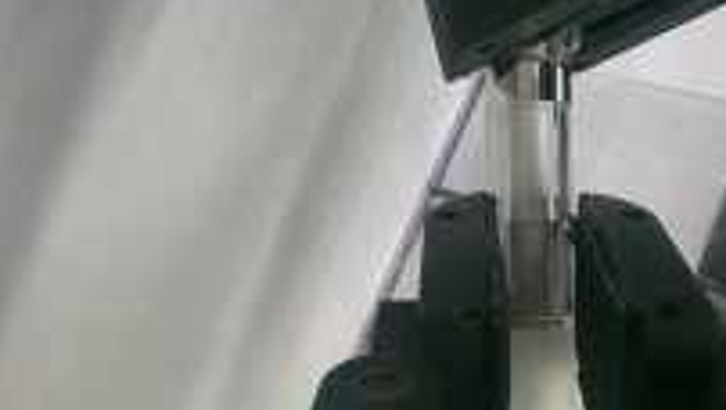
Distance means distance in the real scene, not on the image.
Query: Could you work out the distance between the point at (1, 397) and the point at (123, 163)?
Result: about 41mm
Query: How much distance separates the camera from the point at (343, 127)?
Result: about 171mm
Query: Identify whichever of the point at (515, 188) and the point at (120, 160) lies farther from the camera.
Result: the point at (120, 160)
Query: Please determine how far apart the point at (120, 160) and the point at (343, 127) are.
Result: about 53mm
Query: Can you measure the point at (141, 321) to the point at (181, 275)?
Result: about 11mm
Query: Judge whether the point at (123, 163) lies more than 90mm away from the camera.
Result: yes
